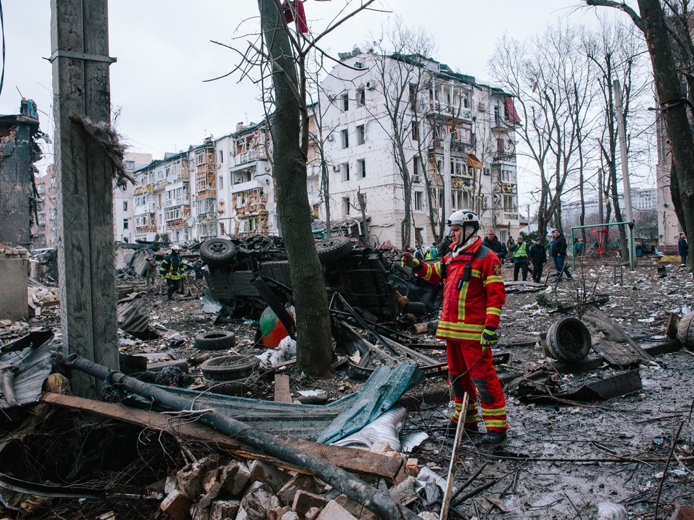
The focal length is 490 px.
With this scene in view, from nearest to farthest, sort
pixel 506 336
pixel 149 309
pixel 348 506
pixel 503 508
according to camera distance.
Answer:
pixel 348 506 → pixel 503 508 → pixel 506 336 → pixel 149 309

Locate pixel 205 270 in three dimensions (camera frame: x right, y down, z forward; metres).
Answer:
(-3.36, 0.24, 11.63)

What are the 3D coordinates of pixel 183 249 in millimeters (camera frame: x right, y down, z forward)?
(-9312, -619, 27924)

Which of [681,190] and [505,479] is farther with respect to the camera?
[681,190]

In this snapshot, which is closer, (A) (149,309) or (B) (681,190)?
(B) (681,190)

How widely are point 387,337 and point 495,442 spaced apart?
10.2 ft

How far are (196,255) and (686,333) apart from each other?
21072mm

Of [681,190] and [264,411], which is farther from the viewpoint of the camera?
[681,190]

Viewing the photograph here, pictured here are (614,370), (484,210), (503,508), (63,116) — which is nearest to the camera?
(503,508)

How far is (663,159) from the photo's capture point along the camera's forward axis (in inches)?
1159

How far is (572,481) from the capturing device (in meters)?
3.16

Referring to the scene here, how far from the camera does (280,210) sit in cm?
585

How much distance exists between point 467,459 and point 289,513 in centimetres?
172

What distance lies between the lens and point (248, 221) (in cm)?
4864

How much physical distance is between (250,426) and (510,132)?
1881 inches

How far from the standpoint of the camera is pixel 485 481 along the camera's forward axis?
125 inches

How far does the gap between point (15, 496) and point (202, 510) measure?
105 cm

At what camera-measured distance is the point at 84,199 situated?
3.57 meters

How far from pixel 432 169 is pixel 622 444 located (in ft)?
123

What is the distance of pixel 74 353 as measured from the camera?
354cm

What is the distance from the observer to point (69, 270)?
11.5 ft

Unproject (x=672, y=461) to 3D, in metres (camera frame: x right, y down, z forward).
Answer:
(2.22, 1.37, 3.26)

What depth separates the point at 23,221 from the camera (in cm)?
2351
